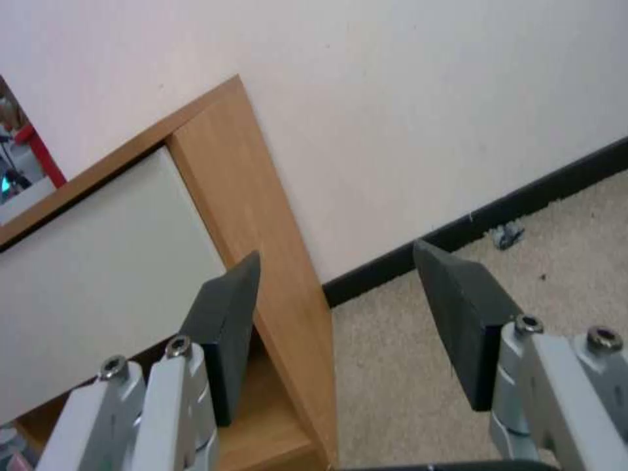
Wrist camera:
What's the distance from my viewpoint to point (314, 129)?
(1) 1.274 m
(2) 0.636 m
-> (2)
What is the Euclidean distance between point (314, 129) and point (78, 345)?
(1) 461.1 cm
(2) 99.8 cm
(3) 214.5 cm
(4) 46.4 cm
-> (4)
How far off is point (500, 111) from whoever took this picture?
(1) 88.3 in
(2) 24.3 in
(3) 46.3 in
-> (2)
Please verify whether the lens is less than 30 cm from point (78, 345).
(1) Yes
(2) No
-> (2)
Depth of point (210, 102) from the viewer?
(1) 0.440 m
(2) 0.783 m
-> (1)
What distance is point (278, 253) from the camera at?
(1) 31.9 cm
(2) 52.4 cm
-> (2)
